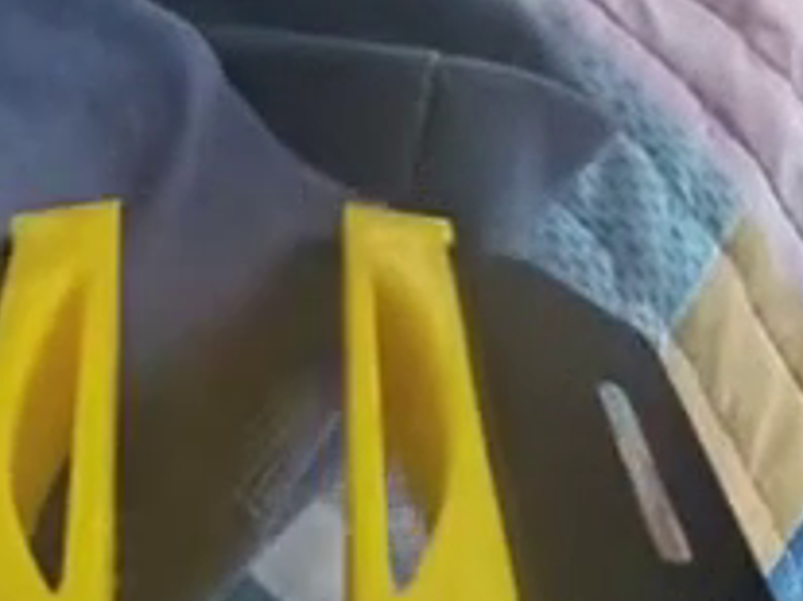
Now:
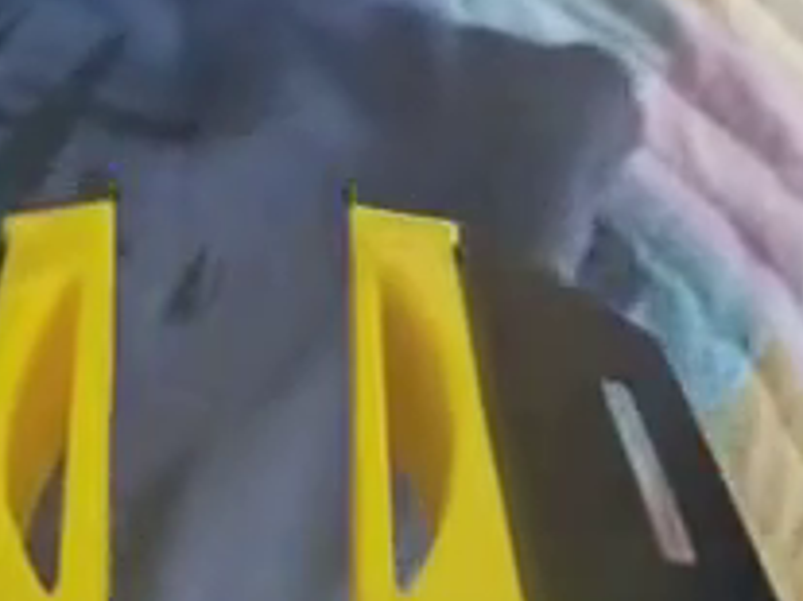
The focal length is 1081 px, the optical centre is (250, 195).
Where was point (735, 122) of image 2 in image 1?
out of view
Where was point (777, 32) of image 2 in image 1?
out of view
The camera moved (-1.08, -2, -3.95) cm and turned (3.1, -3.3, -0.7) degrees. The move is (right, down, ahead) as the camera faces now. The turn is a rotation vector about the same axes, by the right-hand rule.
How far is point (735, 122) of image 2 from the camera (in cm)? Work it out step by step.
In image 1: out of view, so can't triangulate
Depth by eye ~ 32.1 cm
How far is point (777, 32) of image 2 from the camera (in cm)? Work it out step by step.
In image 1: out of view, so can't triangulate
Depth by eye ~ 34.4 cm
